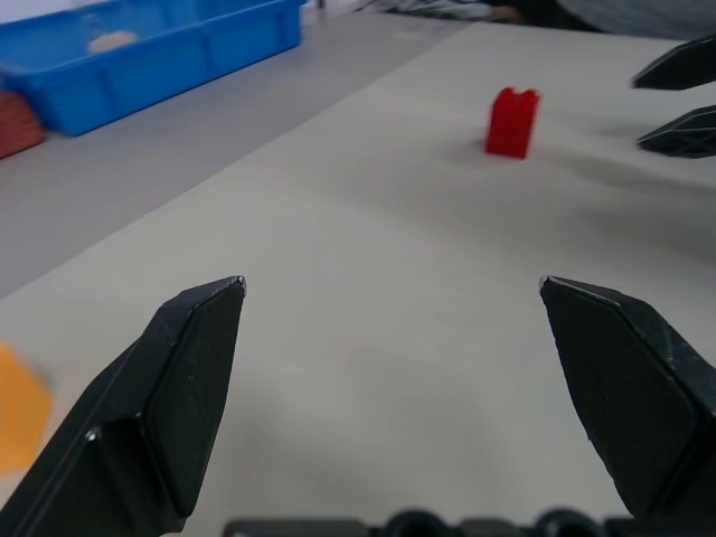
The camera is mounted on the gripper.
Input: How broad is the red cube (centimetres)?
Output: Close to 3.1 cm.
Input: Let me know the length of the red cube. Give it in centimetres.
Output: 4.7 cm or so.
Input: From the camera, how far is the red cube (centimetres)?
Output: The depth is 31.3 cm.
